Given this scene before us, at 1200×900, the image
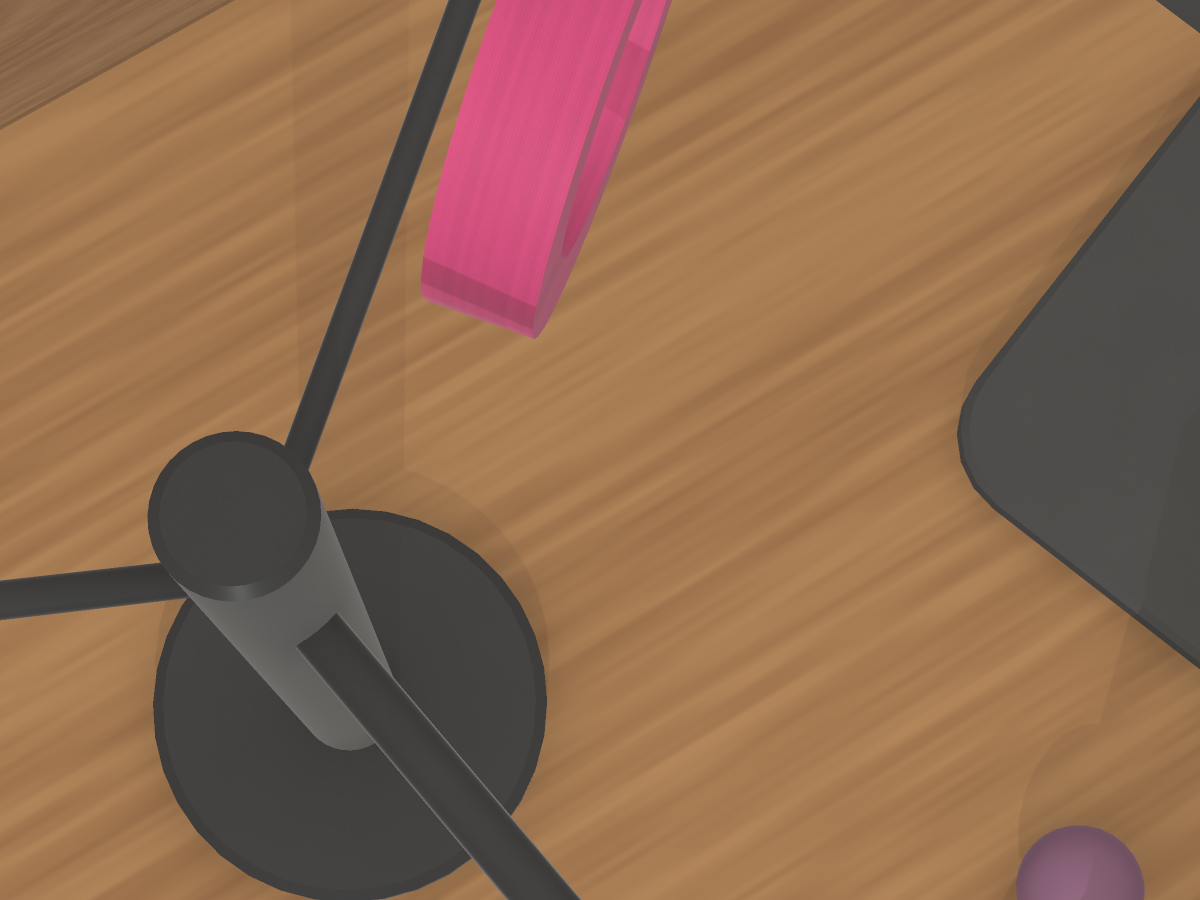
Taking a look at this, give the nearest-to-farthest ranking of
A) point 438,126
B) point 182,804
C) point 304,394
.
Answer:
point 304,394
point 182,804
point 438,126

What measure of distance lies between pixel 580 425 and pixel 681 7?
12.6 centimetres

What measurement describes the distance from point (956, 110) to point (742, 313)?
0.086 m

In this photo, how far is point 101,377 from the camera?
2.273 ft

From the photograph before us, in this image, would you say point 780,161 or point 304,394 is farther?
point 780,161

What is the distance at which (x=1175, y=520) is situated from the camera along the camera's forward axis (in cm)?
68.7

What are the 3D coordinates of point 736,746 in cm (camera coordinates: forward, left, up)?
(68.0, -3.7, -8.0)

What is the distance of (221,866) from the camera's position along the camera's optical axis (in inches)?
26.33

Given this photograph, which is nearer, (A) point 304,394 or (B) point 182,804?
(A) point 304,394

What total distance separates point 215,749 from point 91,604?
253 millimetres

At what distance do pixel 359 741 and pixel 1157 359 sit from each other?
9.59 inches

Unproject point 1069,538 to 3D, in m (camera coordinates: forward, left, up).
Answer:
(0.685, -0.128, -0.024)

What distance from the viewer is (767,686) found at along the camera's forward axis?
68.4 centimetres

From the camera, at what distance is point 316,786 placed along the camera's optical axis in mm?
660

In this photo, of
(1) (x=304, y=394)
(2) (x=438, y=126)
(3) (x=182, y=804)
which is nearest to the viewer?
(1) (x=304, y=394)

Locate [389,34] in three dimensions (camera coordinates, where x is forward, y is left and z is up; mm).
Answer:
(715, 60, 118)

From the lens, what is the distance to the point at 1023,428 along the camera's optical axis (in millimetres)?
690

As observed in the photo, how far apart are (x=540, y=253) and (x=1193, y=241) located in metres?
0.284

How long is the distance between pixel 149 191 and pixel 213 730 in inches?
6.07

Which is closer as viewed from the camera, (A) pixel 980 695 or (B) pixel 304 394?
(B) pixel 304 394

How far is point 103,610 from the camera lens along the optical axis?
0.681 metres

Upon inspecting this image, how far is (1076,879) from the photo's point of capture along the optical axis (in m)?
0.644

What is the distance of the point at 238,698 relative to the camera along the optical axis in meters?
0.664
